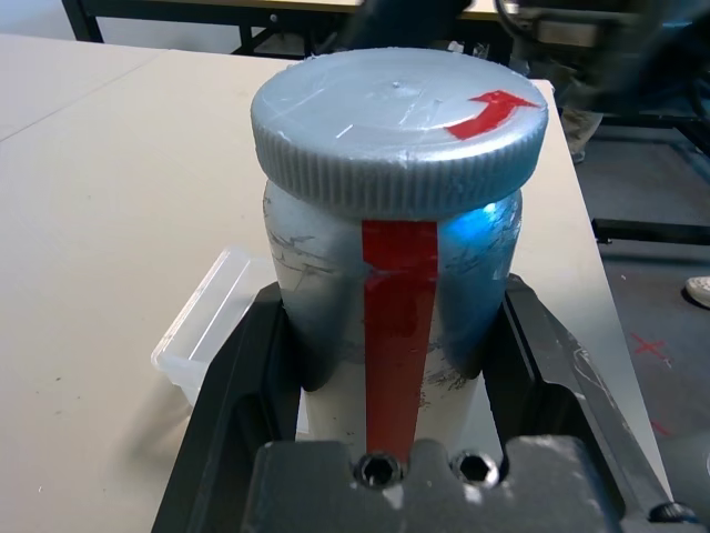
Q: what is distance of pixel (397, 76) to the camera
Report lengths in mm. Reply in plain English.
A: That's 86 mm.
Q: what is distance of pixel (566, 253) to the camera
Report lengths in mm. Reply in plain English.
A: That's 340 mm.
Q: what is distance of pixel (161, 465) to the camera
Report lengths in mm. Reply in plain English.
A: That's 211 mm.
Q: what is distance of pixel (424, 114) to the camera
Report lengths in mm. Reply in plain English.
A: That's 73 mm.
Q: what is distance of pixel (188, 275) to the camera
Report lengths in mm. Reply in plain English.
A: That's 313 mm.
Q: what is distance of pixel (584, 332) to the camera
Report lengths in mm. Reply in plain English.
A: That's 278 mm.
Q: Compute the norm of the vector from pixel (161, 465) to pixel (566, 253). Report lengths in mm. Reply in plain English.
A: Around 308 mm, point to point.
